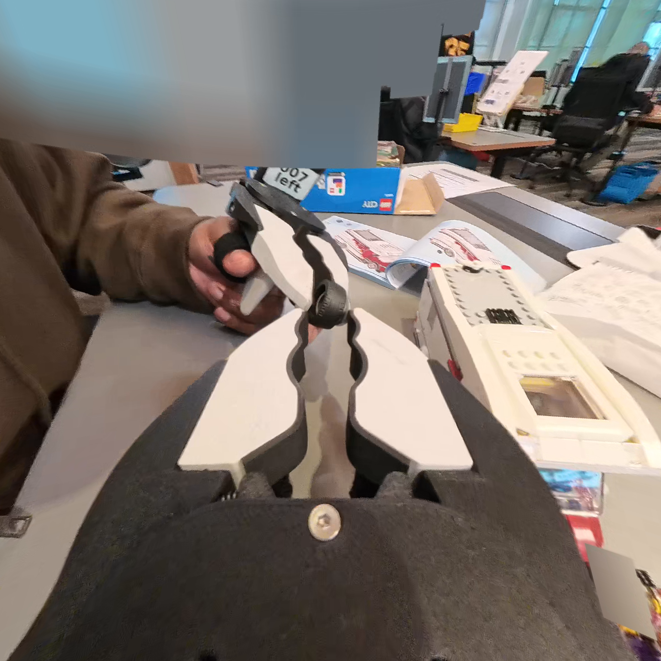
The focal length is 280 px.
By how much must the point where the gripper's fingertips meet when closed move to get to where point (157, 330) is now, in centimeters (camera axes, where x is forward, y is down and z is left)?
(13.9, 0.8, 17.5)

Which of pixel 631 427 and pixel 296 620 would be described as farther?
pixel 631 427

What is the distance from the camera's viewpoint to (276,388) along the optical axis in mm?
83

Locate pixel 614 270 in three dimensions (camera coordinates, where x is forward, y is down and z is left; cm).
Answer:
(34.2, -7.4, -35.0)

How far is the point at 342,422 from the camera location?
206mm

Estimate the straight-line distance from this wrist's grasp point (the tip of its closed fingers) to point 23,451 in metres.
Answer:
0.235

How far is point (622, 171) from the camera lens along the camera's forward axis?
2906 mm

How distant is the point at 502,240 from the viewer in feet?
1.394

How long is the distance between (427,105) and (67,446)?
233.8cm

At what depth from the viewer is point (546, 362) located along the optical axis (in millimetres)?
142

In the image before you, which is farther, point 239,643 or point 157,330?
point 157,330

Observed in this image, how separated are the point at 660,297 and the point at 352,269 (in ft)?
1.090

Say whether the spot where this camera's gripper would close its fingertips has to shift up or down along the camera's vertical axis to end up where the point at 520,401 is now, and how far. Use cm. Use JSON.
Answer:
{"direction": "down", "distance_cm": 4.1}

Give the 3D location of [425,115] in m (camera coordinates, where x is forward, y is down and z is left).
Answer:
(1.813, -1.405, -0.622)

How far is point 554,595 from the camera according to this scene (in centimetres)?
4.4

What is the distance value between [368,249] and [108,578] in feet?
1.286

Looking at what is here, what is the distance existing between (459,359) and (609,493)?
0.414 feet

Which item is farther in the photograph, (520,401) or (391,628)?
(520,401)

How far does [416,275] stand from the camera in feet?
1.167

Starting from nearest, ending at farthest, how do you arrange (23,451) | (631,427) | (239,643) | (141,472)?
(239,643), (141,472), (631,427), (23,451)

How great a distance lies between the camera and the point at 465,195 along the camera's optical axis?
0.577 m

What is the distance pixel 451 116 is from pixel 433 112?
0.123 meters

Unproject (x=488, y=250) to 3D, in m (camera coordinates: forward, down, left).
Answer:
(0.327, -0.094, -0.187)

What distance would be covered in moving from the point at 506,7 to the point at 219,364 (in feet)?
26.879

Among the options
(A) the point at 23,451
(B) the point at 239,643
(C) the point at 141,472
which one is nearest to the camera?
(B) the point at 239,643

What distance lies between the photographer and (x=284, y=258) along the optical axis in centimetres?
15.4

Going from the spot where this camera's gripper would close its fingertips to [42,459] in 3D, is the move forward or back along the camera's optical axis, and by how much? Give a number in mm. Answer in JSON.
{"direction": "forward", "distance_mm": 45}
